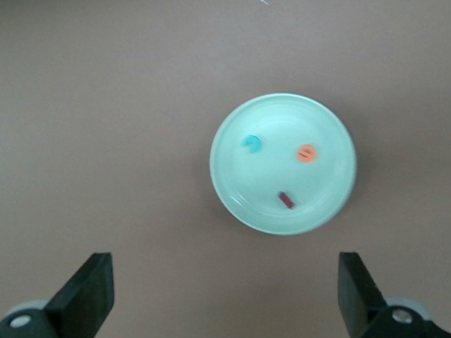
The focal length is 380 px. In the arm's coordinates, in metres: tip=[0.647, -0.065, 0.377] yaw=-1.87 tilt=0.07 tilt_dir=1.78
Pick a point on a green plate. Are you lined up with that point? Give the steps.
Green plate: at (262, 157)
Spot straight below the gripper: (260, 127)
Offset right in the picture ≈ 0.002 m
Offset up in the picture ≈ -0.042 m
Picture right, in the arm's axes = (cos(yaw), sin(yaw)) = (cos(-1.87), sin(-1.87)) = (-0.295, -0.956)
Picture up, in the arm's axes = (-sin(yaw), cos(yaw)) = (0.956, -0.295)
Move = offset right × picture right + offset up × picture up = 0.002 × (-0.295, -0.956) + (-0.042) × (0.956, -0.295) = (-0.041, 0.010) m
New position = tip + move = (0.647, -0.065) + (-0.041, 0.010) = (0.606, -0.055) m
Length of the move = √((-0.041)² + 0.010²) = 0.042 m
Lined up (within 0.02 m)? 0.042 ≥ 0.02, so no
